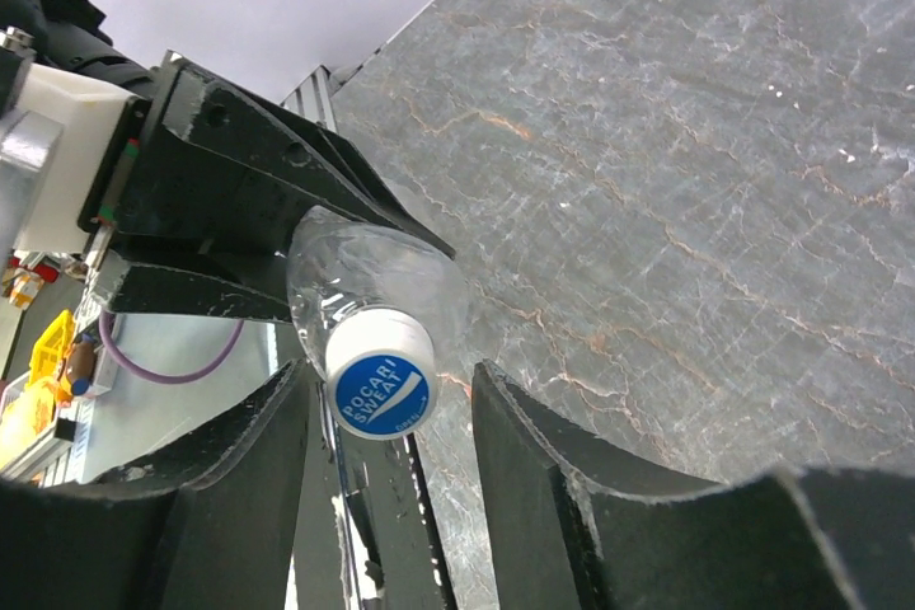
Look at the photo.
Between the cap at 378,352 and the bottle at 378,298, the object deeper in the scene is the bottle.
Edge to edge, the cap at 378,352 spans 0.028 m.
